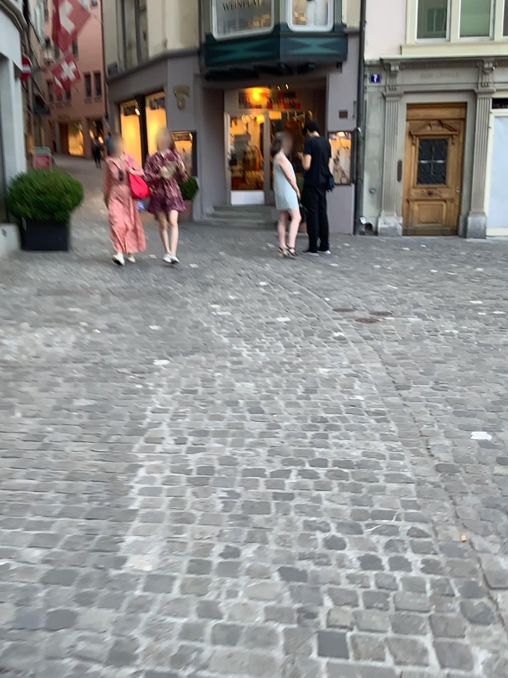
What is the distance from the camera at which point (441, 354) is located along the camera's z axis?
480cm

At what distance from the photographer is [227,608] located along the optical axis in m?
2.07

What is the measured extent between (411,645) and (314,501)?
2.75 ft

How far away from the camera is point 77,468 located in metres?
2.97

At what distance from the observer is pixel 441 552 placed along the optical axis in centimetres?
239

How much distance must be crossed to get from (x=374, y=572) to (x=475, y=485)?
80cm

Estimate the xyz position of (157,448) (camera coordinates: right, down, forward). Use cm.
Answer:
(-43, 49, 321)

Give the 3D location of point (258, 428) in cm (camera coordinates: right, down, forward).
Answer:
(2, 44, 347)

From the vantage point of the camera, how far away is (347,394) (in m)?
3.99

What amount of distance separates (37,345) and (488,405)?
2998 mm

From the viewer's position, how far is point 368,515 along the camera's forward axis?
8.65ft

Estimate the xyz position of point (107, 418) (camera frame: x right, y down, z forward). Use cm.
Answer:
(-74, 40, 356)

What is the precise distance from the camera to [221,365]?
14.9 ft

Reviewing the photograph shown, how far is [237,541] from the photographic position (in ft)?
8.00

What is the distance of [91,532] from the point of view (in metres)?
2.47
